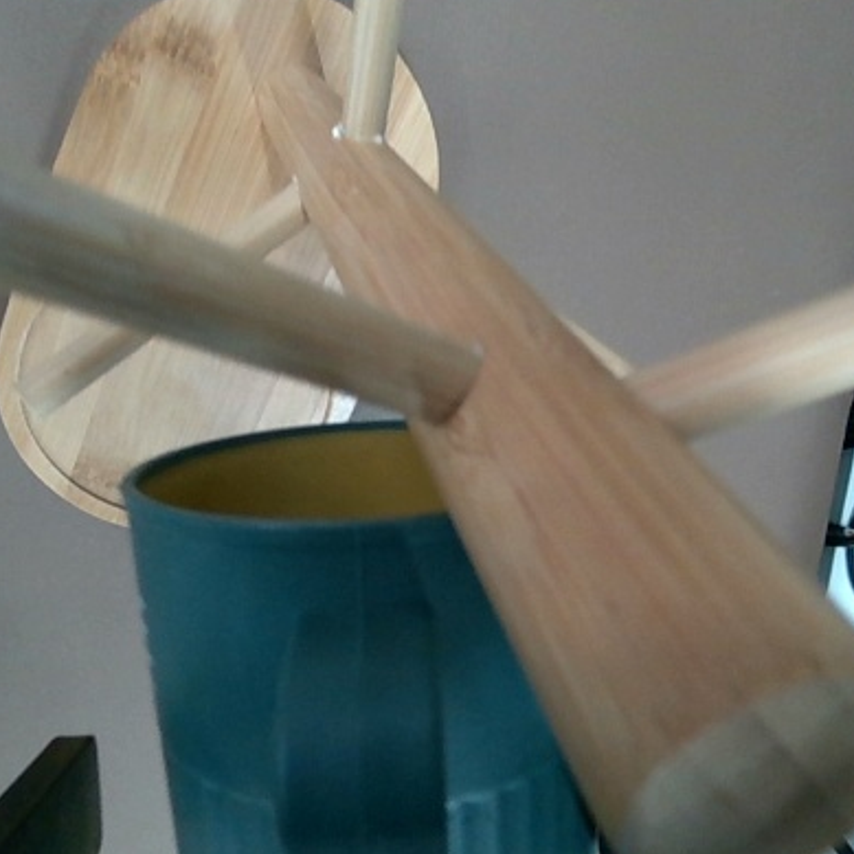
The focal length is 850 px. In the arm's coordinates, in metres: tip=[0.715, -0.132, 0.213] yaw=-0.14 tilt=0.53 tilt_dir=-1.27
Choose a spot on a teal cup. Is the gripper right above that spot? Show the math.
Teal cup: pixel (383, 826)
Going straight down, the gripper lands at: (242, 348)
Error right in the image ≈ -0.003 m
Error up in the image ≈ 0.054 m, after correcting for the viewing angle (in raw pixels, the point is below the landing spot)
Image right, in the arm's axes = (cos(yaw), sin(yaw)) = (cos(-0.14), sin(-0.14)) = (0.990, -0.140)
Image up, in the arm's axes = (-sin(yaw), cos(yaw)) = (0.140, 0.990)
Move = error right × image right + error up × image up = -0.003 × (0.990, -0.140) + 0.054 × (0.140, 0.990) = (0.005, 0.054) m
New position = tip + move = (0.715, -0.132) + (0.005, 0.054) = (0.720, -0.078) m
Length of the move = √(0.005² + 0.054²) = 0.054 m
Lined up (within 0.02 m)? 0.054 ≥ 0.02, so no
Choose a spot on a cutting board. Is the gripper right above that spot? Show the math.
Cutting board: pixel (163, 135)
Going straight down, the gripper lands at: (242, 348)
Error right in the image ≈ -0.018 m
Error up in the image ≈ 0.085 m
Image right, in the arm's axes = (cos(yaw), sin(yaw)) = (cos(-0.14), sin(-0.14)) = (0.990, -0.140)
Image up, in the arm's axes = (-sin(yaw), cos(yaw)) = (0.140, 0.990)
Move = error right × image right + error up × image up = -0.018 × (0.990, -0.140) + 0.085 × (0.140, 0.990) = (-0.006, 0.087) m
New position = tip + move = (0.715, -0.132) + (-0.006, 0.087) = (0.709, -0.045) m
Length of the move = √((-0.006)² + 0.087²) = 0.087 m
Lined up (within 0.02 m)? 0.087 ≥ 0.02, so no
